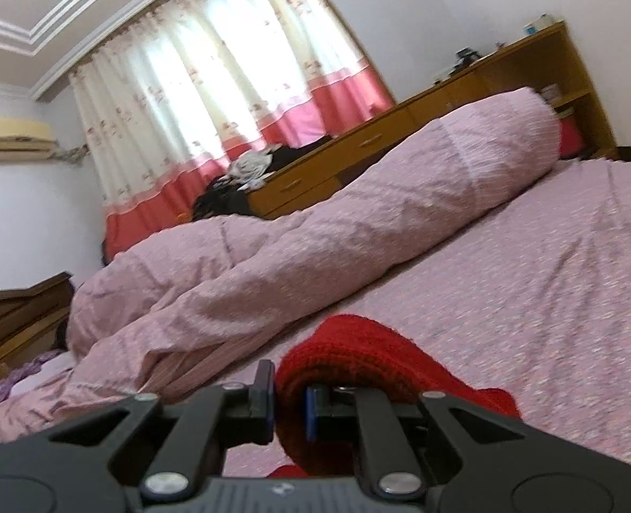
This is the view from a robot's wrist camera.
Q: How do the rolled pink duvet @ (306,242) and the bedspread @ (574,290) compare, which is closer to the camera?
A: The bedspread
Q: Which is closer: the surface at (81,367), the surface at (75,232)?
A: The surface at (81,367)
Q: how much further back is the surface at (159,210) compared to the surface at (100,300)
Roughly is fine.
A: 1.4 meters
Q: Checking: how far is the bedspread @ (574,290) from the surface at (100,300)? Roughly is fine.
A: 1.4 meters
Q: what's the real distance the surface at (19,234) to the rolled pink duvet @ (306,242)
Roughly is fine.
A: 2.0 meters
